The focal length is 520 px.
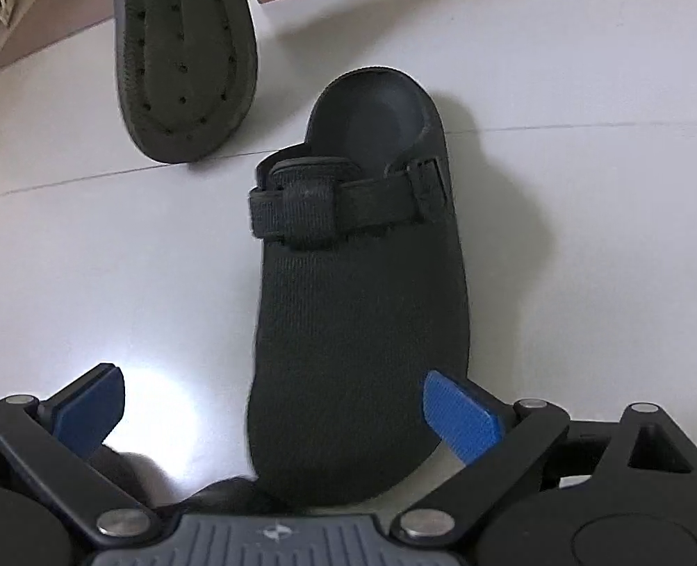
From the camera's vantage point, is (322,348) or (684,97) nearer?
(322,348)

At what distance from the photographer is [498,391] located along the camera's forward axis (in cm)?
28.1

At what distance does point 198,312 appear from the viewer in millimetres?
368

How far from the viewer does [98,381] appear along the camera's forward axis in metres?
0.11

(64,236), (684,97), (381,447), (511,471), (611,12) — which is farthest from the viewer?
(64,236)

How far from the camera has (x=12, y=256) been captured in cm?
48.0

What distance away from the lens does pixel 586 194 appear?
0.31 m

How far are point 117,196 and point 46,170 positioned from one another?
16.0 cm

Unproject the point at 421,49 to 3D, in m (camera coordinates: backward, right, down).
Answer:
(-0.414, 0.068, -0.202)

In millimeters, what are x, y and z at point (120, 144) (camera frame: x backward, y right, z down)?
(-495, -241, -147)

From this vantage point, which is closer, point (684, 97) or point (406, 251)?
point (406, 251)

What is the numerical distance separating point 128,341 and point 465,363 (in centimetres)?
25.9

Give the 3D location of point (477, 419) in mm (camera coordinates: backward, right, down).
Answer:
(-106, 28, 29)

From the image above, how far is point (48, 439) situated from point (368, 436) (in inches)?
7.28

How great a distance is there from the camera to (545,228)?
1.029 ft

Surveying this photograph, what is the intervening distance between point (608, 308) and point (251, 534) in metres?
0.28

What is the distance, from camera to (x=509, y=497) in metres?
0.07

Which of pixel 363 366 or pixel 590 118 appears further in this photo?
pixel 590 118

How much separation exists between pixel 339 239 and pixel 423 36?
0.26m

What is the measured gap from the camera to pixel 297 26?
19.10 inches

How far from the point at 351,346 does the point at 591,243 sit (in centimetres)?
16.9

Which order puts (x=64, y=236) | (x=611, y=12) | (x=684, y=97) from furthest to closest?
1. (x=64, y=236)
2. (x=611, y=12)
3. (x=684, y=97)

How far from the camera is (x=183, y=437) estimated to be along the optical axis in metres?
0.33
